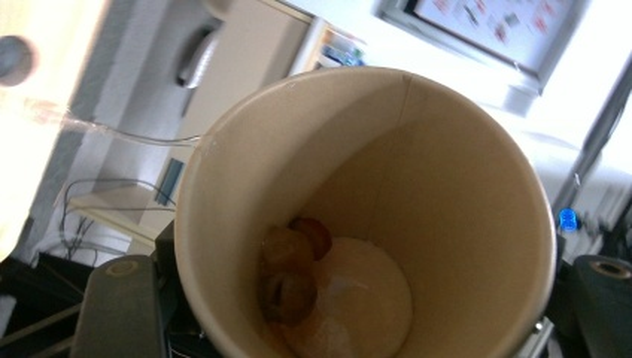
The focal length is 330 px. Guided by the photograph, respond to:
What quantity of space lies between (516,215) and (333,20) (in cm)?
146.9

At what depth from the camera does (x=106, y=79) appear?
1.296m

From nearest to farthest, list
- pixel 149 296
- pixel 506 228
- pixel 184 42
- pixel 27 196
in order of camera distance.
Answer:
1. pixel 149 296
2. pixel 506 228
3. pixel 27 196
4. pixel 184 42

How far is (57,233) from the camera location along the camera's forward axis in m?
1.442

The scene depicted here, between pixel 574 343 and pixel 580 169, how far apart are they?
6.688ft

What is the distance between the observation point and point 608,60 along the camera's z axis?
150.4 cm

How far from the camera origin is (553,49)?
1445 millimetres

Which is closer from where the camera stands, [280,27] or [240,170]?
[240,170]

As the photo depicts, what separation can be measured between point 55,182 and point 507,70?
198.1 centimetres

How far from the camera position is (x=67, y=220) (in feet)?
4.772

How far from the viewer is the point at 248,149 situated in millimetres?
91

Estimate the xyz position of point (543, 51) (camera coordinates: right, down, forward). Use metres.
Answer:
(1.025, -0.572, 1.443)

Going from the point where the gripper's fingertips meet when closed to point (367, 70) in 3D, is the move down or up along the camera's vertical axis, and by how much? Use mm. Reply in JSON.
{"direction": "up", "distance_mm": 38}

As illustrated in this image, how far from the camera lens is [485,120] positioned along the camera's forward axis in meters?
0.085

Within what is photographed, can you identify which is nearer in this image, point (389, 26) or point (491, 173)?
point (491, 173)

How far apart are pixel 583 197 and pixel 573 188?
0.145 m

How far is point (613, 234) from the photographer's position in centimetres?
173.2

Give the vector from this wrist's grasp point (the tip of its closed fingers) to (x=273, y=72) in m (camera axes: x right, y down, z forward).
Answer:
(-0.189, -0.466, 1.287)

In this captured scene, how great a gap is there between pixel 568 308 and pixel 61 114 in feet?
1.615

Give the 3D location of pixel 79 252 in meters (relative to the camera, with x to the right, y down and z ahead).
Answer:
(-1.189, 0.374, 1.623)

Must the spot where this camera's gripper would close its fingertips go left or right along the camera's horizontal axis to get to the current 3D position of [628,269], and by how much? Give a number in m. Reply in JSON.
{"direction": "right", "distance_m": 0.054}

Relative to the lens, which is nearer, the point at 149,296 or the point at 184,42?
the point at 149,296

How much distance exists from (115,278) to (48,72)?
39.9cm

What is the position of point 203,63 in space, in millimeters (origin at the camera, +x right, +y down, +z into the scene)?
(-637, -658, 1842)

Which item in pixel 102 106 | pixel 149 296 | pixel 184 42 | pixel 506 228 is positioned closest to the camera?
pixel 149 296

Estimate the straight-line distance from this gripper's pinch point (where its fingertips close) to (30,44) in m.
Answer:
0.378

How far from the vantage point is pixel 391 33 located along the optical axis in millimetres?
1381
